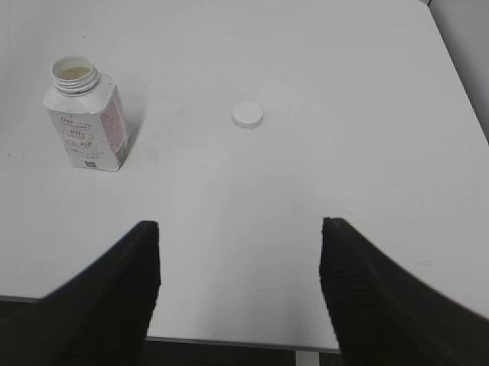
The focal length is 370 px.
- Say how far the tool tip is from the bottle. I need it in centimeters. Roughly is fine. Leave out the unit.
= 28
